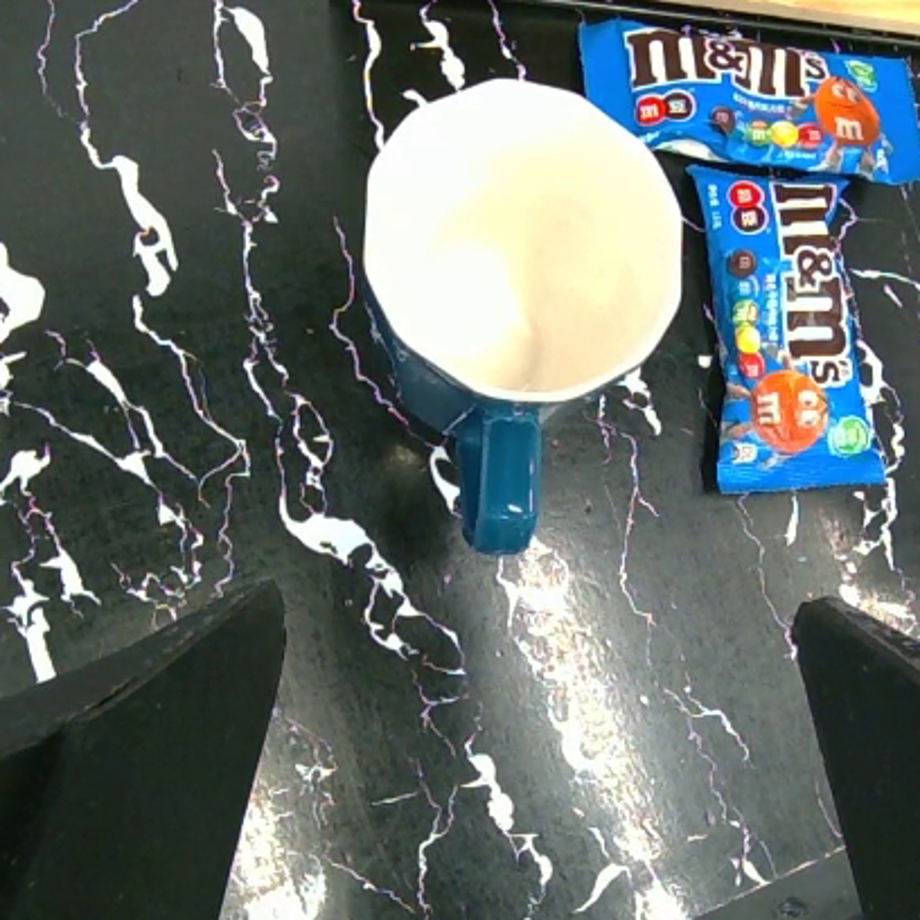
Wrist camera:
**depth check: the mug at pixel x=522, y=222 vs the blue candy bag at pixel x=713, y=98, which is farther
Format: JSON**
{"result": "blue candy bag"}

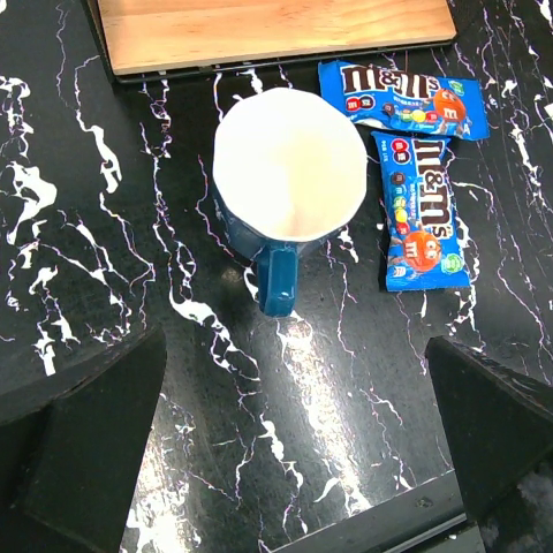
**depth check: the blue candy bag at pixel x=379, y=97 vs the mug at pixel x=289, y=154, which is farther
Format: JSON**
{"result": "blue candy bag"}

